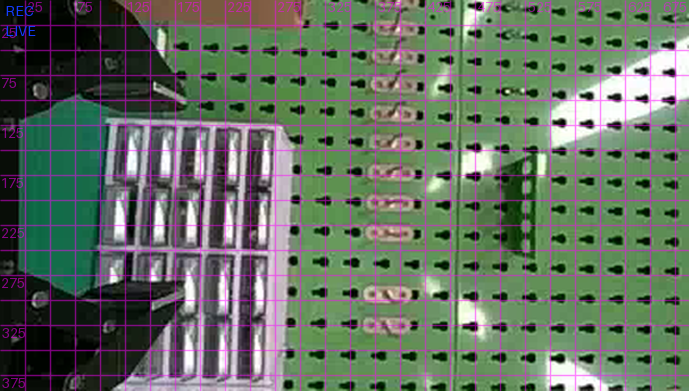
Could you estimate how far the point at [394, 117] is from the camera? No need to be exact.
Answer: About 0.76 metres
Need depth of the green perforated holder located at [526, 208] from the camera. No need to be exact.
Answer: About 0.69 metres
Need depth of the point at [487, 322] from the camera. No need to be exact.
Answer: About 0.74 metres
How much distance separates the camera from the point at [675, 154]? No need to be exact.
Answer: About 0.76 metres
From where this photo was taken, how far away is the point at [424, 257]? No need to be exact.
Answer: About 0.74 metres
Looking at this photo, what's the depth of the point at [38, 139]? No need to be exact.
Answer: About 0.46 metres
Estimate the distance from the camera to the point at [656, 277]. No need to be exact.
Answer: About 0.74 metres
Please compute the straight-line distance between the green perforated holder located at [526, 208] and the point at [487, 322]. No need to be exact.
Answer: About 0.22 metres
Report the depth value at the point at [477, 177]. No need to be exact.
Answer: About 0.76 metres
